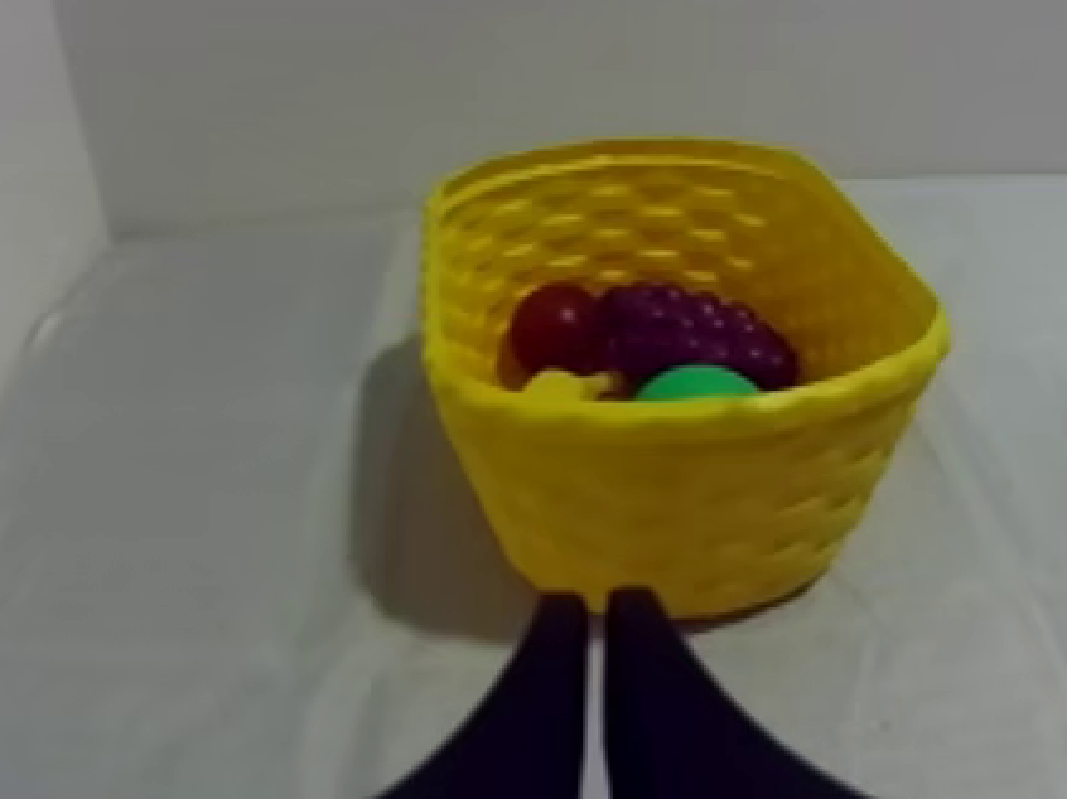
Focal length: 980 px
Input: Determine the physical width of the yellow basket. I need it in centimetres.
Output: 16.5
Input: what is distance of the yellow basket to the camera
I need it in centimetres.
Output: 31.8
